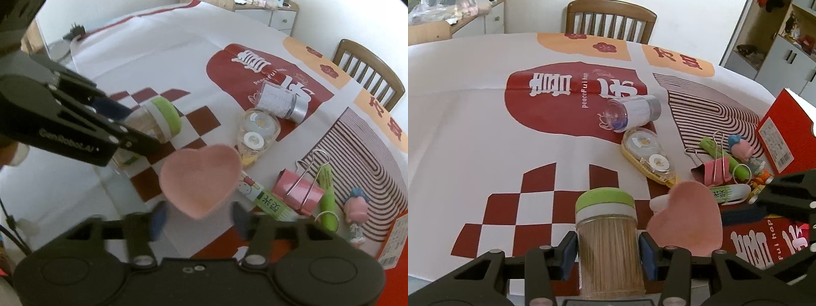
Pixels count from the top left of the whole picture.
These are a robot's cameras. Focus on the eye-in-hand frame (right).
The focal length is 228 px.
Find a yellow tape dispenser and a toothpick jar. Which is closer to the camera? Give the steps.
Yellow tape dispenser: at (648, 156), depth ≈ 24.8 cm
Toothpick jar: at (607, 231), depth ≈ 13.6 cm
Depths: 13.6 < 24.8
Closer to the camera: toothpick jar
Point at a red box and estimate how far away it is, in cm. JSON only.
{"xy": [793, 134], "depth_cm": 26.2}
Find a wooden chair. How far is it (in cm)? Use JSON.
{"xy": [610, 19], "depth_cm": 95.4}
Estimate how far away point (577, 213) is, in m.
0.152
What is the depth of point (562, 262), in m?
0.103
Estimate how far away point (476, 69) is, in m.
0.322
